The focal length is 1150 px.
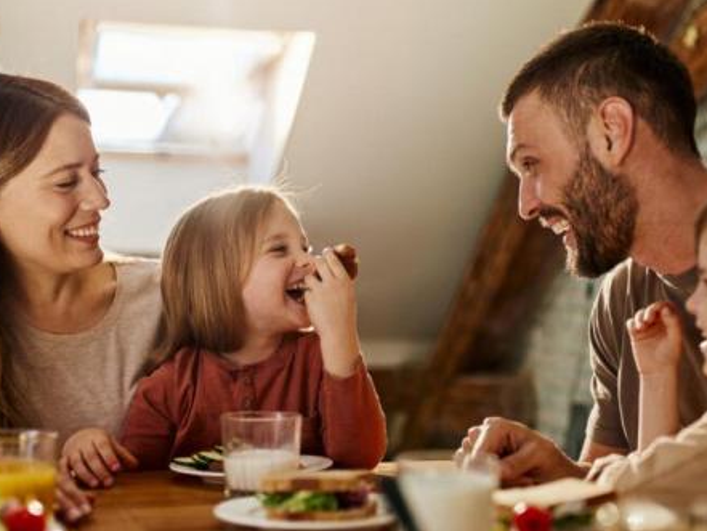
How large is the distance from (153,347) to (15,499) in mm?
1118

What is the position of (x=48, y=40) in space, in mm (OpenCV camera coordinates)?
(-1070, -788, 4055)

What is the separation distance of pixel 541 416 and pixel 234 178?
190 cm

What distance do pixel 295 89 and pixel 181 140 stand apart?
788 mm

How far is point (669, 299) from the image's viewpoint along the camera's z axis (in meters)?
2.30

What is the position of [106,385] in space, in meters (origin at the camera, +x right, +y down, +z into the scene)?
(-0.51, 0.25, 2.37)

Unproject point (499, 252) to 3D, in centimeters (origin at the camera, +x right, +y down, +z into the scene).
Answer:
(66, -6, 519)

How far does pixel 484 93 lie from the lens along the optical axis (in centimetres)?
470

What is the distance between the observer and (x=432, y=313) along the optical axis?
18.7ft

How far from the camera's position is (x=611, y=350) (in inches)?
95.6

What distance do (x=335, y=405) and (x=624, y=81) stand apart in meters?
0.89

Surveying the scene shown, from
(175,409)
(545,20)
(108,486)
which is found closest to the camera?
(108,486)

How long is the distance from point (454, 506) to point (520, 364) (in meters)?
4.77

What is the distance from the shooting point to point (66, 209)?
2283 millimetres

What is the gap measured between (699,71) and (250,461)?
3.25 metres

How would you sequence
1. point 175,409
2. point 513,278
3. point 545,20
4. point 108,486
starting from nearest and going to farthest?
point 108,486
point 175,409
point 545,20
point 513,278

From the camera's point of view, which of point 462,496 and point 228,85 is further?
point 228,85

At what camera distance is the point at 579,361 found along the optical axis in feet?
17.4

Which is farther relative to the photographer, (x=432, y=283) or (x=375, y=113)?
(x=432, y=283)

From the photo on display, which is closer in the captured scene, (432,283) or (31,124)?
(31,124)

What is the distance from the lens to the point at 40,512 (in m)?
1.21

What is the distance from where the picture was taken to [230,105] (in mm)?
5037

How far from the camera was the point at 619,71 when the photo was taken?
7.72 ft
